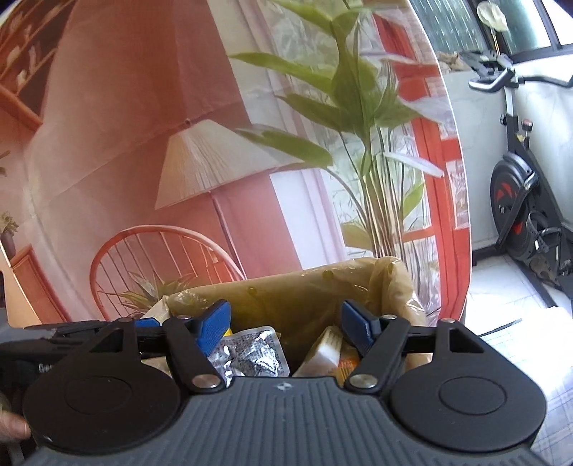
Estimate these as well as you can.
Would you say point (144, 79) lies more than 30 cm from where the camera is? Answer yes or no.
Yes
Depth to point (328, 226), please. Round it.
Approx. 50 cm
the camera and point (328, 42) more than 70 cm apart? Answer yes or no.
No
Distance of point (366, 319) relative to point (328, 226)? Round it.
Approx. 41 cm
